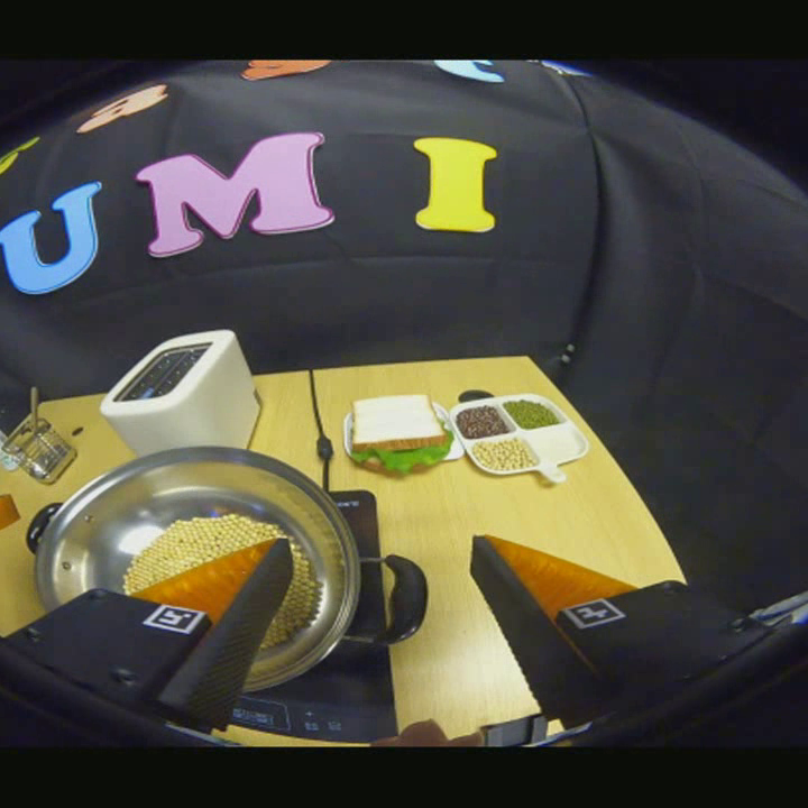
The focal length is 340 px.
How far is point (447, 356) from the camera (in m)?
0.730
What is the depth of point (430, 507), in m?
0.308
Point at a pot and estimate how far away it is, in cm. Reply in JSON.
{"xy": [184, 484], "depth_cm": 25.3}
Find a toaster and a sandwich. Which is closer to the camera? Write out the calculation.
Toaster: at (180, 402), depth ≈ 27.4 cm
Sandwich: at (400, 433), depth ≈ 33.2 cm
Comparison: 27.4 < 33.2
Closer: toaster
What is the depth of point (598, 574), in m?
0.092
